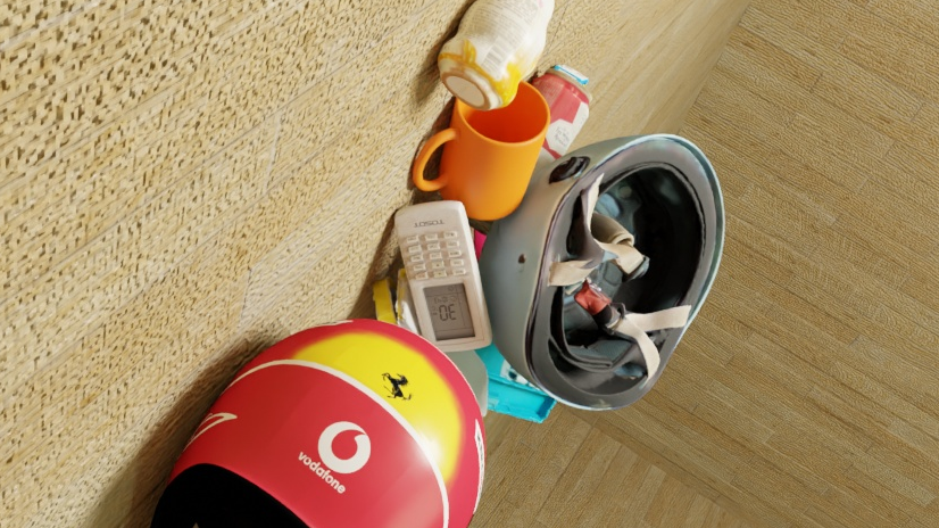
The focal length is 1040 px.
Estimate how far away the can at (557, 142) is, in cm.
103.5
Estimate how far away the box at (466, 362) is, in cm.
99.4
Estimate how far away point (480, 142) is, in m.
0.82
